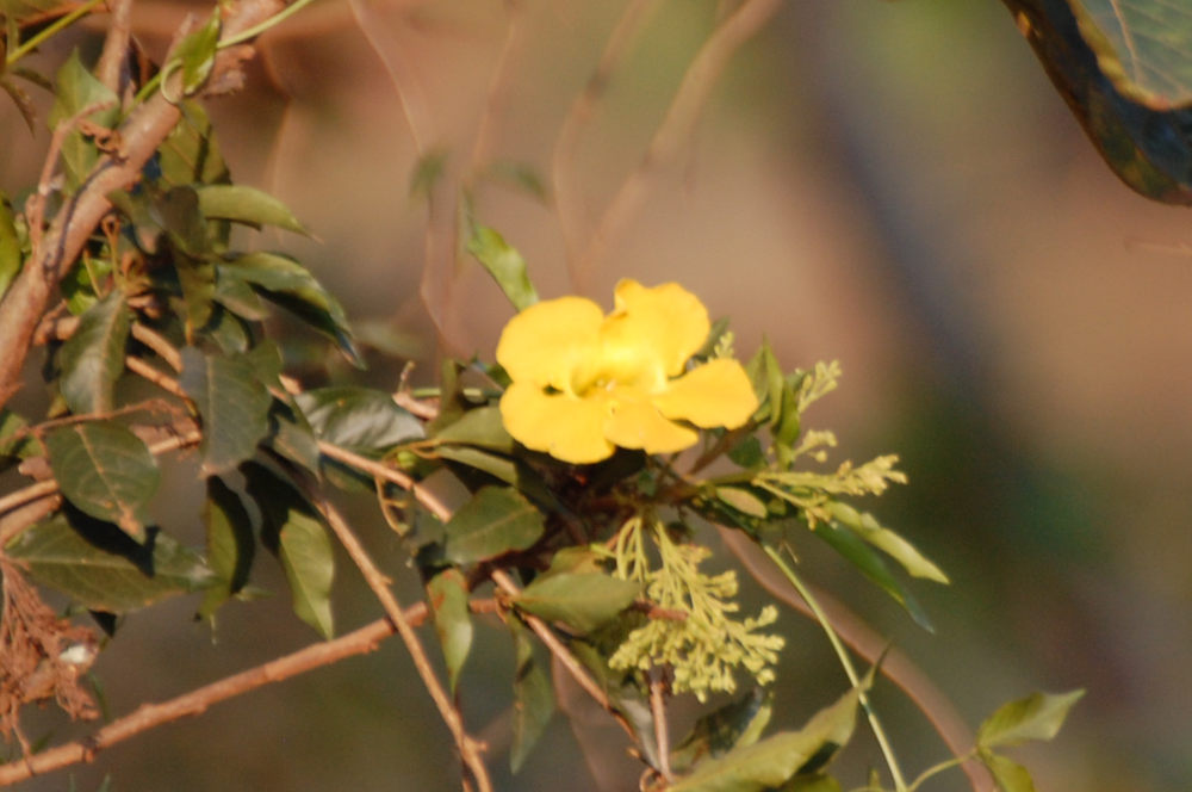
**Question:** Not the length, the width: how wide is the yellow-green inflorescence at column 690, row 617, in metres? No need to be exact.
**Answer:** 0.04 m

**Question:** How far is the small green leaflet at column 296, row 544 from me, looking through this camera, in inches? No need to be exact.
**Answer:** 20 in

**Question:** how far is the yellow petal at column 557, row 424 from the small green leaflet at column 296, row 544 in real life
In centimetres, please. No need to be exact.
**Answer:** 10 cm

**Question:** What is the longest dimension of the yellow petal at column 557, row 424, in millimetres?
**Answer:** 33 mm

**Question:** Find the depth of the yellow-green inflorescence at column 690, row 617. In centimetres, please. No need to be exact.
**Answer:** 45 cm

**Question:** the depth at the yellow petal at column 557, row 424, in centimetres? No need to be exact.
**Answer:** 45 cm

